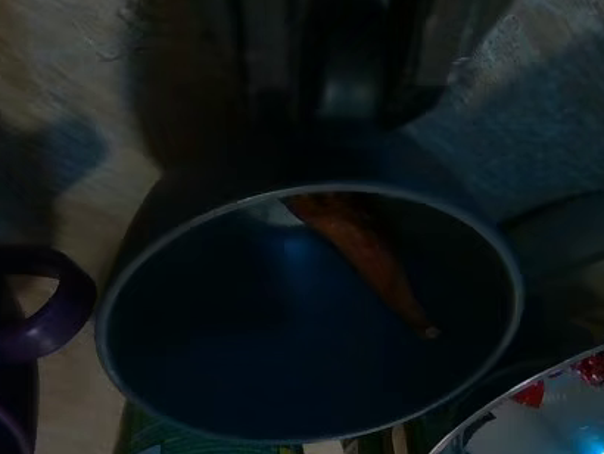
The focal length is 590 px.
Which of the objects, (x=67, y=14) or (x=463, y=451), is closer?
(x=67, y=14)

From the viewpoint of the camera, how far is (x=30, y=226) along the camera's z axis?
0.17m

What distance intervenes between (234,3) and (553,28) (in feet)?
0.35

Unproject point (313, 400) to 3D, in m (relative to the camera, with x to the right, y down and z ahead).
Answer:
(0.003, 0.047, 0.162)

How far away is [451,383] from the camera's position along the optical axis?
0.469 feet

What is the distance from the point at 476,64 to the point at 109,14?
0.09 metres

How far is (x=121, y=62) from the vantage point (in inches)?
5.43

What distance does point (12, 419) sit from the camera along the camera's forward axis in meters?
0.13

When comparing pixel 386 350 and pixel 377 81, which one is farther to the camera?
pixel 386 350

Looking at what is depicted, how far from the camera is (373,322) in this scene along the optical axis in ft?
0.57

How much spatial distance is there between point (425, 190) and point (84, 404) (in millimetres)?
195

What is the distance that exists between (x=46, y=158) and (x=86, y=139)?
13 mm

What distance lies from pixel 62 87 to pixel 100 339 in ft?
0.21

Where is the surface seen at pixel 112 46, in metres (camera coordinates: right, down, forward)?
(-0.045, -0.043, 0.135)

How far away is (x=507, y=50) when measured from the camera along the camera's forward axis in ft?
0.48

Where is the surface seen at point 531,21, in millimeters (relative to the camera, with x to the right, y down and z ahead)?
(56, -51, 142)

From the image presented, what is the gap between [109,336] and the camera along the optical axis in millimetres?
121

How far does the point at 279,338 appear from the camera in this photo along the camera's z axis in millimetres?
175

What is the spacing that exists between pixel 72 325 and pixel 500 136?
0.405 ft

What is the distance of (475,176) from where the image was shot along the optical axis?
0.18 meters

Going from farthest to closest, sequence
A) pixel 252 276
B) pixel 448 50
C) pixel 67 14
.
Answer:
pixel 252 276 > pixel 67 14 > pixel 448 50

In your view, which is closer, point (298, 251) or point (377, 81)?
point (377, 81)

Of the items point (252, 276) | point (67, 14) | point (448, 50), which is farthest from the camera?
point (252, 276)
